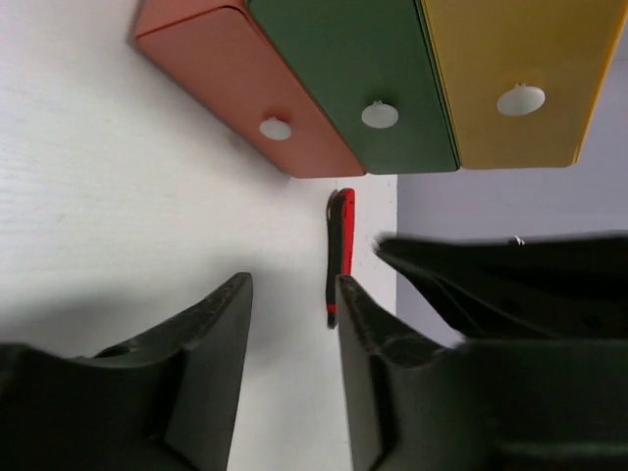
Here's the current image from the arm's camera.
Operator: Which way is the red-and-black knife at (340, 205) from the fingertips, left or right, and how far?
(A) right by 4.2 cm (B) left by 4.2 cm
Robot: (A)
Operator: how far to the yellow drawer at (552, 46) from the fingertips
(A) 10.1 cm (B) 15.2 cm
Robot: (B)
Operator: Robot self-check: advance 17 cm in gripper direction; still short of the red-and-black knife at (340, 205)?
(A) No (B) Yes
Robot: (B)
